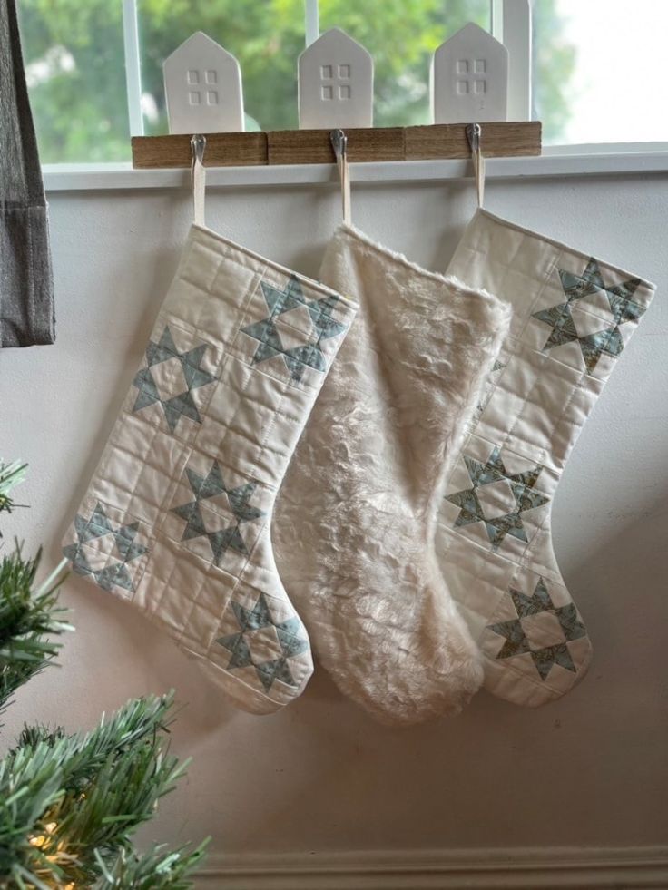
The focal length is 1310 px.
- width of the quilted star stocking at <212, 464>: 0.5 ft
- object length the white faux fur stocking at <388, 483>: 1.4 ft
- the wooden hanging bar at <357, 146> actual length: 1.3 ft
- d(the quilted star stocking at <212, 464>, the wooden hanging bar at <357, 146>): 1.1 ft
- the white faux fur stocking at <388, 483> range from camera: 4.0 ft
